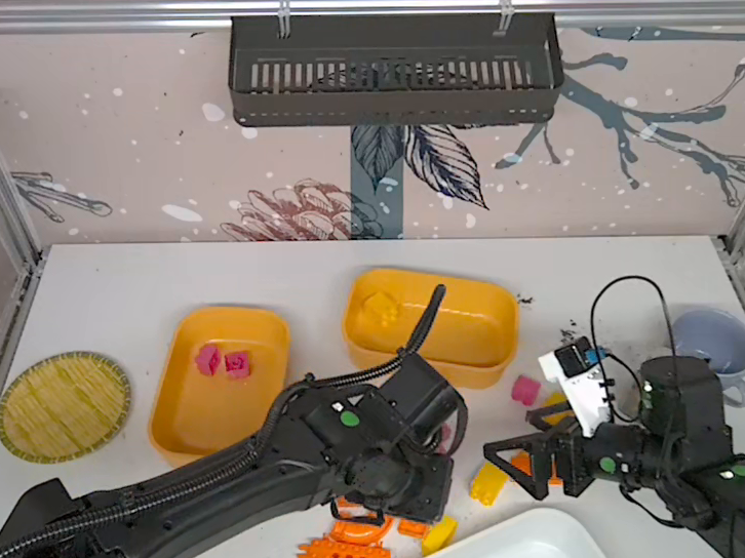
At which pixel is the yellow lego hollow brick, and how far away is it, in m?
(380, 306), 1.133 m
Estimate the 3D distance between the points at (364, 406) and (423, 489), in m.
0.139
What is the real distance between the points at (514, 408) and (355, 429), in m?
0.514
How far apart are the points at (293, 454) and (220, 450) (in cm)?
5.4
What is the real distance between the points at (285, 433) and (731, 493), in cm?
36.4
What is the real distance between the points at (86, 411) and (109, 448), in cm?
7.8
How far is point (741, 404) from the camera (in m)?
0.987
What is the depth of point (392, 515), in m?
0.734
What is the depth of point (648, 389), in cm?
68.1
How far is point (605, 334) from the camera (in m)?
1.136
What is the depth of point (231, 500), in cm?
51.0
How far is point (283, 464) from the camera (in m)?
0.538
